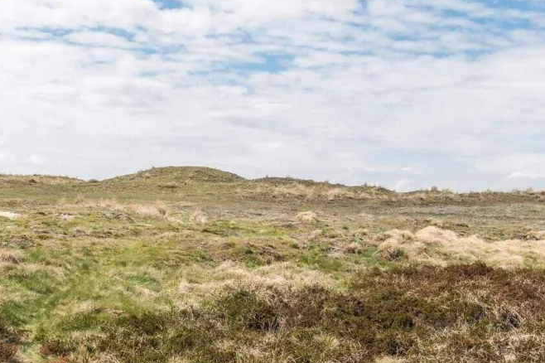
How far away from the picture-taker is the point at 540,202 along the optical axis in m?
69.0

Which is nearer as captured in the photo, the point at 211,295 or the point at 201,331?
the point at 201,331

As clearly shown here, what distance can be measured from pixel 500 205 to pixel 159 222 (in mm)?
43904

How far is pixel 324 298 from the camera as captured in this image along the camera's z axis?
16.9 meters

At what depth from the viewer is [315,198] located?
73058 millimetres

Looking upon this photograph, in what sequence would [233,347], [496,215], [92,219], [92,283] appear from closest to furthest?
1. [233,347]
2. [92,283]
3. [92,219]
4. [496,215]

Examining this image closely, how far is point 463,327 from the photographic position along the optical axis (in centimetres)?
1407

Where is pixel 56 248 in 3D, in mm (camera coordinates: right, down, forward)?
(-9028, 2911, 23143)

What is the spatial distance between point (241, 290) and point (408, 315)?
17.5ft

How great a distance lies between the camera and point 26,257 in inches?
825

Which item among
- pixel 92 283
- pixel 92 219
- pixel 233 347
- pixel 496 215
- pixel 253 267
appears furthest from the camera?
pixel 496 215

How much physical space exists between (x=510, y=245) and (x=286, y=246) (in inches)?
463

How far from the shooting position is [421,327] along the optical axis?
14.2 m

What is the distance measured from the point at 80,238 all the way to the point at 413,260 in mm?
15573

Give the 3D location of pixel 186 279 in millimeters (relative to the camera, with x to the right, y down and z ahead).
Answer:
(-3063, 3599, 19683)

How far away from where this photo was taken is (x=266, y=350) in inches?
510

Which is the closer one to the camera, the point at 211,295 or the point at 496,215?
the point at 211,295

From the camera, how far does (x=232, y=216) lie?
4543 cm

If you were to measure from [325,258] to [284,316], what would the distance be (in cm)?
954

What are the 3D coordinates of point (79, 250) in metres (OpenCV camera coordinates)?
(-8.15, 3.04, 23.30)

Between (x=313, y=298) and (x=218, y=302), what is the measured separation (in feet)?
9.49

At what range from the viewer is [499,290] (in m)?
16.6
